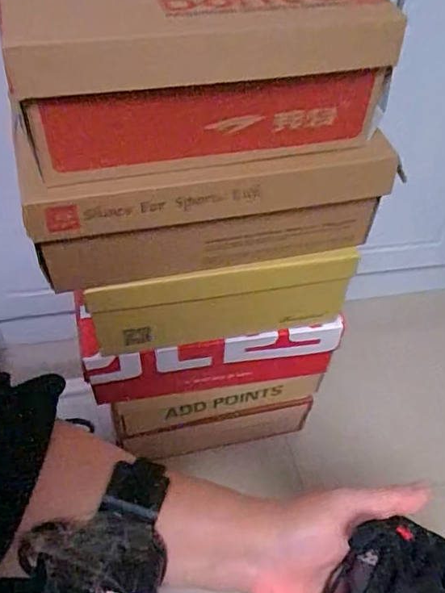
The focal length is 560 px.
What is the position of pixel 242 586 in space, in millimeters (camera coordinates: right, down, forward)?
(13, 185, 347)

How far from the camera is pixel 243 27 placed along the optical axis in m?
0.421

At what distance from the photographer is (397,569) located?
0.332 m

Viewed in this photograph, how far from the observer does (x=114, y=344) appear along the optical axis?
645 mm

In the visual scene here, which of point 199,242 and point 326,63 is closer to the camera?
point 326,63

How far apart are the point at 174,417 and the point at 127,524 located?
507 mm

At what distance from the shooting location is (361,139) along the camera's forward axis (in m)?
0.524

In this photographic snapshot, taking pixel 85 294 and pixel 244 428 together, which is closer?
pixel 85 294

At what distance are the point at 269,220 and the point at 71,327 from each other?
58.6 centimetres

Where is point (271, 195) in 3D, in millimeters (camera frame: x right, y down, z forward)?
(45, -92, 522)

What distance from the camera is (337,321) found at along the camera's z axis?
702mm

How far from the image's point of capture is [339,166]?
52.3cm

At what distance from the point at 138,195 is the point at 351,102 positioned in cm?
19.9

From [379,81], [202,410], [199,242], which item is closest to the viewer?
[379,81]

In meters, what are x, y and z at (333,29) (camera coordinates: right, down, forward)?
(0.085, -0.204, 0.445)

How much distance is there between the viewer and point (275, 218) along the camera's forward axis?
1.806ft

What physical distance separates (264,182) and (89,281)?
0.643ft

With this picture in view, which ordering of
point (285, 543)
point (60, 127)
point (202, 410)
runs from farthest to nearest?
point (202, 410) > point (60, 127) > point (285, 543)

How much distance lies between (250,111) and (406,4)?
0.385 m

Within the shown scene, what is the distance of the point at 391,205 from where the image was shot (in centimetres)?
102.3

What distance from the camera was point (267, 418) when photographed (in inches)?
35.95

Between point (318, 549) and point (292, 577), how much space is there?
2.5cm
